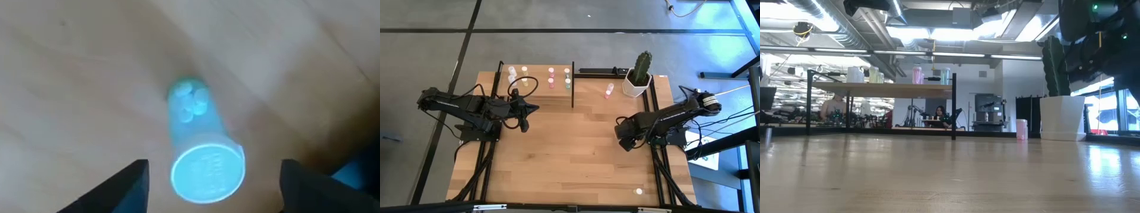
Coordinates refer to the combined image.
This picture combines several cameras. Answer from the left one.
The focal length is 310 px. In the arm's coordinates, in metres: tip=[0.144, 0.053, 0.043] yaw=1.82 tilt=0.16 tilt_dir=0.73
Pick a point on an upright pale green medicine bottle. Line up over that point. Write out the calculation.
Upright pale green medicine bottle: pixel (203, 153)
Going straight down, the gripper lands at: (221, 163)
Gap right in the picture ~ -0.007 m
Gap up in the picture ~ 0.005 m
Picture right, in the arm's axes = (cos(yaw), sin(yaw)) = (cos(1.82), sin(1.82)) = (-0.247, 0.969)
Picture up, in the arm's axes = (-sin(yaw), cos(yaw)) = (-0.969, -0.247)
Move = gap right * picture right + gap up * picture up = -0.007 * (-0.247, 0.969) + 0.005 * (-0.969, -0.247) = (-0.003, -0.008) m
Goal = tip + move = (0.144, 0.053) + (-0.003, -0.008) = (0.141, 0.045) m
Distance to move = sqrt((-0.003)**2 + (-0.008)**2) = 0.009 m
Lined up already (within 0.02 m)? 0.009 < 0.02, so yes
